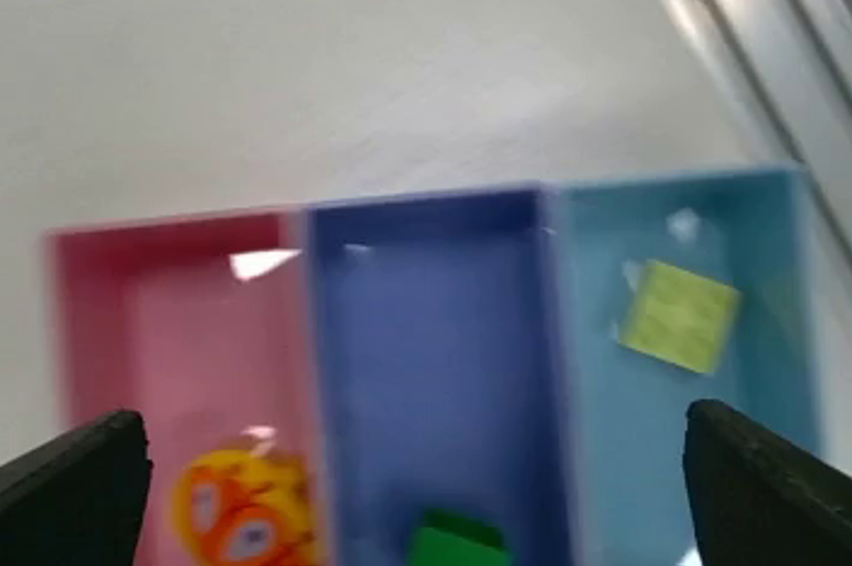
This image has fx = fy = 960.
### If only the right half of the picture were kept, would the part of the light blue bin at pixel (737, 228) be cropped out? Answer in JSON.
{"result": "no"}

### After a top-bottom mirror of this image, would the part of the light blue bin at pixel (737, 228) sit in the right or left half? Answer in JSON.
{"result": "right"}

